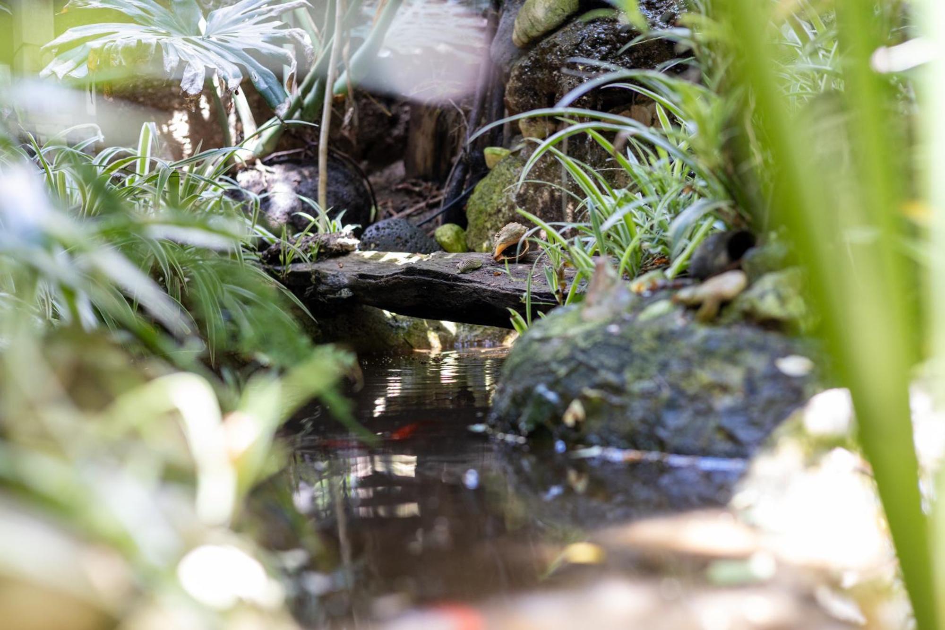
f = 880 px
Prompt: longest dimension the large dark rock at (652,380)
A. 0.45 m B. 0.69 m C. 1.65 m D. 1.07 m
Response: A.

